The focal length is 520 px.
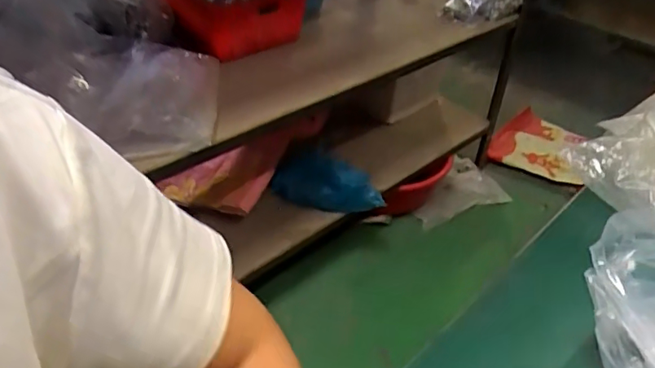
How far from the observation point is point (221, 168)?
128.1 cm

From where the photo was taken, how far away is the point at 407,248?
1561 millimetres

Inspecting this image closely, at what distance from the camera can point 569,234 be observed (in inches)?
23.32

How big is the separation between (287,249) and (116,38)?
64.3 centimetres

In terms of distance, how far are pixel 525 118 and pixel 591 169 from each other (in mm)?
1415

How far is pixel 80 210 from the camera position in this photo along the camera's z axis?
228mm

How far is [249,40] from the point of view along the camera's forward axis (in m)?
1.089

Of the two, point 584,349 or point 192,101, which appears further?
point 192,101

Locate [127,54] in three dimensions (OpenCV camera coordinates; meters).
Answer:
(-0.408, -0.265, 1.055)

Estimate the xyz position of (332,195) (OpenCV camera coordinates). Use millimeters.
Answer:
(14, 31, 1336)

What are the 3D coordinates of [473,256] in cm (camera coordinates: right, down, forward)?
(44.5, 21.9, 157.3)

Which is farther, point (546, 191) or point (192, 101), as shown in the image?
point (546, 191)

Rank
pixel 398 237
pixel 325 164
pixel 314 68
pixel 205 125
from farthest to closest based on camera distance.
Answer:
pixel 398 237 → pixel 325 164 → pixel 314 68 → pixel 205 125

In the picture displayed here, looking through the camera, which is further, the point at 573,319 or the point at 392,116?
the point at 392,116

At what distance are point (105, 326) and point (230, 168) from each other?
1.016m

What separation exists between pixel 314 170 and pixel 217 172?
250mm

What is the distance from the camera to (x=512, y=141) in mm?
1817

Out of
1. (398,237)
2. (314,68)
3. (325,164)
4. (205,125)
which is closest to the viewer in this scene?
(205,125)

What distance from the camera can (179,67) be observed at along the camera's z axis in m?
1.047

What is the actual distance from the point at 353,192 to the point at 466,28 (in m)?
0.495

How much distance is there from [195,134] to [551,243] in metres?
0.581

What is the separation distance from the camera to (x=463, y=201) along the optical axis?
1670 millimetres

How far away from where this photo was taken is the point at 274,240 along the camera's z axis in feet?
4.466
